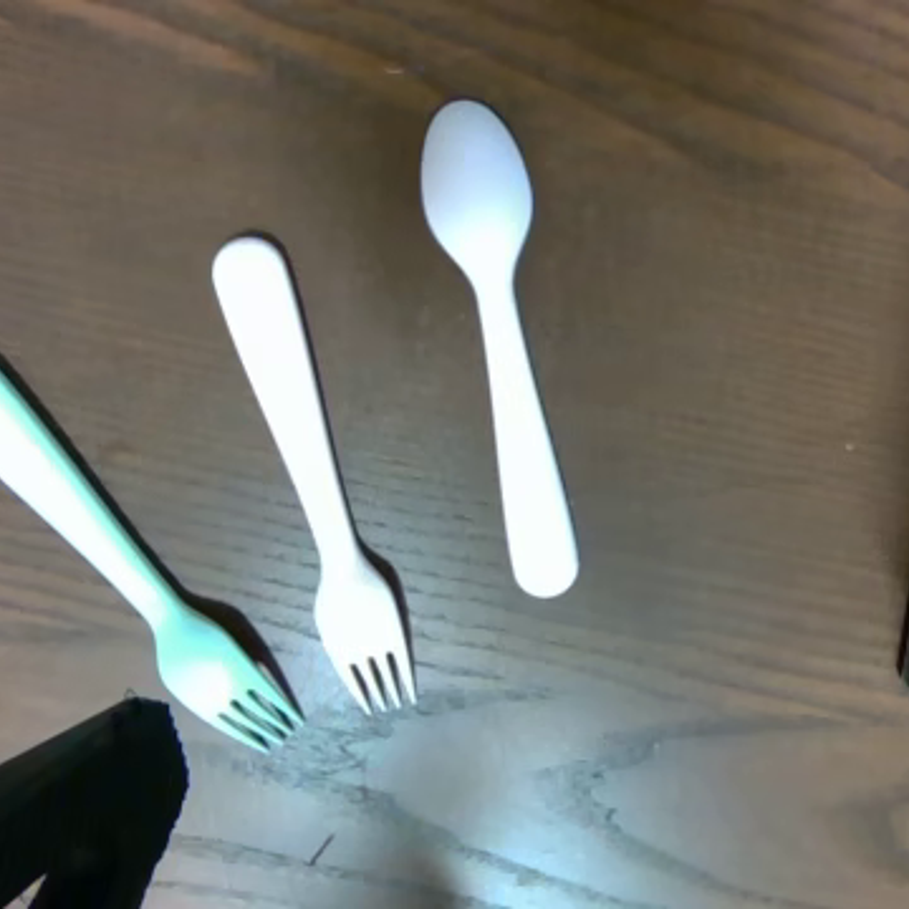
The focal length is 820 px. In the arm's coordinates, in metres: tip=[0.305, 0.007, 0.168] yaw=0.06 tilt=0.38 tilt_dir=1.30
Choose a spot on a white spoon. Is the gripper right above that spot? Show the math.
White spoon: at (475, 178)
Spot straight below the gripper: (479, 503)
Offset right in the picture ~ -0.002 m
Offset up in the picture ~ 0.103 m
Picture right, in the arm's axes = (cos(yaw), sin(yaw)) = (cos(0.06), sin(0.06)) = (0.998, 0.060)
Picture up, in the arm's axes = (-sin(yaw), cos(yaw)) = (-0.060, 0.998)
Move = offset right * picture right + offset up * picture up = -0.002 * (0.998, 0.060) + 0.103 * (-0.060, 0.998) = (-0.008, 0.103) m
Target = tip + move = (0.305, 0.007) + (-0.008, 0.103) = (0.297, 0.110) m
Distance to move = sqrt((-0.008)**2 + 0.103**2) = 0.103 m
Lined up (within 0.02 m)? 0.103 >= 0.02, so no
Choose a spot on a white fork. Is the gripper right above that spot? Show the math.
White fork: at (357, 607)
Spot straight below the gripper: (479, 503)
Offset right in the picture ~ -0.040 m
Offset up in the picture ~ -0.034 m
Picture right, in the arm's axes = (cos(yaw), sin(yaw)) = (cos(0.06), sin(0.06)) = (0.998, 0.060)
Picture up, in the arm's axes = (-sin(yaw), cos(yaw)) = (-0.060, 0.998)
Move = offset right * picture right + offset up * picture up = -0.040 * (0.998, 0.060) + (-0.034) * (-0.060, 0.998) = (-0.038, -0.036) m
Target = tip + move = (0.305, 0.007) + (-0.038, -0.036) = (0.267, -0.029) m
Distance to move = sqrt((-0.038)**2 + (-0.036)**2) = 0.052 m
Lined up (within 0.02 m)? 0.052 >= 0.02, so no
